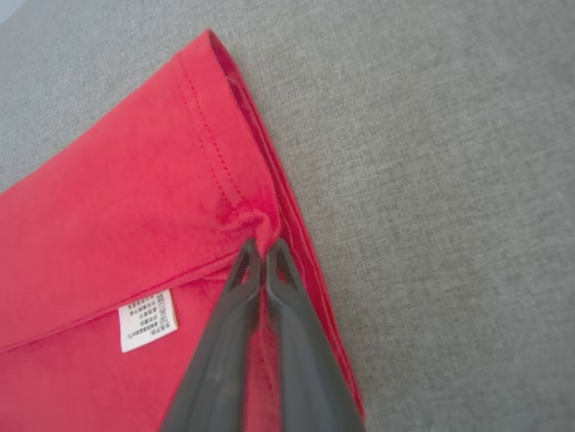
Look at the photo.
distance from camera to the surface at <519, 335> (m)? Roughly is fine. 0.08 metres
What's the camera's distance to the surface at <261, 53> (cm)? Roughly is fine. 11 centimetres
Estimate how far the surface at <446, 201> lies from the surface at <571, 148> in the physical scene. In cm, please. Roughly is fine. 3 centimetres
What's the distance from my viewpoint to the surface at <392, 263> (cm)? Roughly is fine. 9 centimetres
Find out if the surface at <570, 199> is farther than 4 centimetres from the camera yes
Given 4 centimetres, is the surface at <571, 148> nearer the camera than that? no
